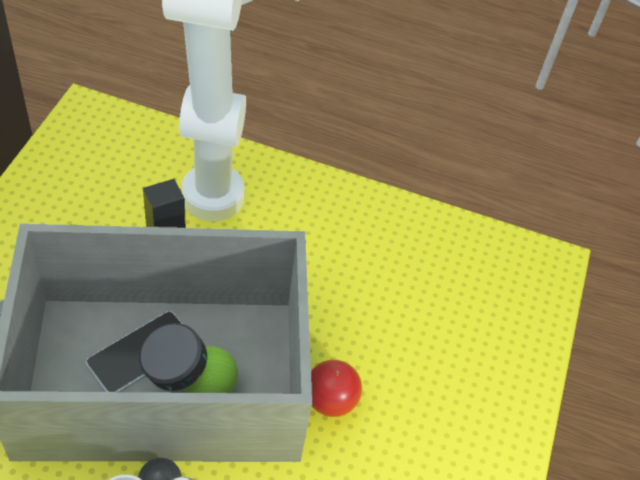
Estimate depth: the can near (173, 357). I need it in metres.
Approx. 1.17 m.

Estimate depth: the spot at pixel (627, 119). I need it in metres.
Approx. 2.97 m.

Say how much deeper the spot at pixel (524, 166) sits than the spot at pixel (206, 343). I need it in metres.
Approx. 1.49 m.

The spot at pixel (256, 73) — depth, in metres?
Approx. 2.94 m.

